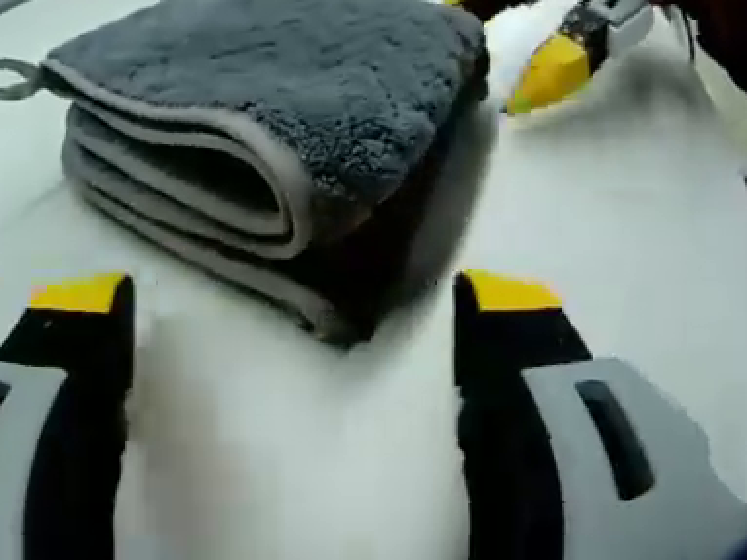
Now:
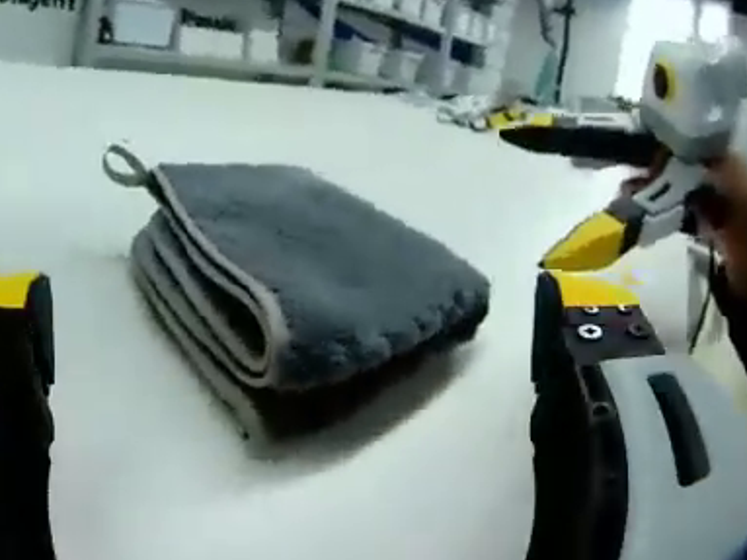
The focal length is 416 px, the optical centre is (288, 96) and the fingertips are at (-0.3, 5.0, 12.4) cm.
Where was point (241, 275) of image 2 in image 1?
[192, 114]
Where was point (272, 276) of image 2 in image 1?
[231, 96]
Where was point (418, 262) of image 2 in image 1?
[390, 18]
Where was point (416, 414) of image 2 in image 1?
[480, 205]
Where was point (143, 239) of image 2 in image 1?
[69, 148]
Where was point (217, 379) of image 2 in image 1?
[233, 270]
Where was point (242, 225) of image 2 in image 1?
[170, 67]
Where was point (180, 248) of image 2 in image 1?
[109, 131]
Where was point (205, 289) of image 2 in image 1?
[160, 163]
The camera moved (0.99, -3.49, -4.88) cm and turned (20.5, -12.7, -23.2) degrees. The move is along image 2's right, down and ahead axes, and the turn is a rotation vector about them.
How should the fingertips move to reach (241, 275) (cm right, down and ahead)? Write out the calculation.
Same point in image 1: (192, 114)
Lens distortion: too large to triangulate
Estimated depth ≈ 16.4 cm
Right of the camera ≈ -2.0 cm
Down from the camera ≈ 7.6 cm
From the fingertips = (right, down, depth) − fingertips = (-2.0, 7.6, 16.4) − (-0.3, 5.0, 12.4) = (-1.7, 2.6, 4.0) cm
Is that point where the fingertips would close? no
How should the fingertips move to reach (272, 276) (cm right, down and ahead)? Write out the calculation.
Same point in image 1: (231, 96)
Lens distortion: too large to triangulate
Estimated depth ≈ 16.6 cm
Right of the camera ≈ -0.7 cm
Down from the camera ≈ 7.7 cm
From the fingertips = (right, down, depth) − fingertips = (-0.7, 7.7, 16.6) − (-0.3, 5.0, 12.4) = (-0.4, 2.7, 4.2) cm
Is that point where the fingertips would close? no
